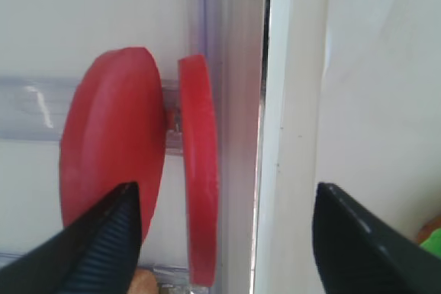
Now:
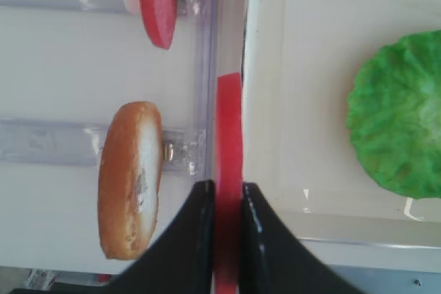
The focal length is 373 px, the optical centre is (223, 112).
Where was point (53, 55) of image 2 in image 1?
[20, 187]
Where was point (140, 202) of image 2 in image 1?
out of view
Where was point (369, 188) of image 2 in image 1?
out of view
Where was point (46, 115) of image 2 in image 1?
[25, 248]
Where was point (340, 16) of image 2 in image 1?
[399, 148]
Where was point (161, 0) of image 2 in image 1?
hidden
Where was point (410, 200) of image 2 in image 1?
out of view
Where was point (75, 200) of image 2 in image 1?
out of view
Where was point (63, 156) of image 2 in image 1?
hidden
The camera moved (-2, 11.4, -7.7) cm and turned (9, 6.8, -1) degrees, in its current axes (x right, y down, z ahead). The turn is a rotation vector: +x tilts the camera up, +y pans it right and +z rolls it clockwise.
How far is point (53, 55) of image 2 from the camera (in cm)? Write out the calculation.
In image 1: (20, 187)
Lens distortion: small
Corrected for the turn = (20, 187) rotated by (-9, -6.8, 1) degrees = (-55, 255)
Shift in y = 255 − 55 = 200 px
Pixels from centre = 255 − 112 = 143 px
Depth = (focal length × move down − pixels from centre × move ahead) ÷ shift = (373 × 11.4 − 143 × (-7.7)) ÷ 200 = (4252.2 − (-1101.1)) ÷ 200 = 5353.3 ÷ 200 = 26.8 cm
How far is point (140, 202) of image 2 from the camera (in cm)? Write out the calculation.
In image 1: out of view, so can't triangulate
Depth ≈ 19.9 cm
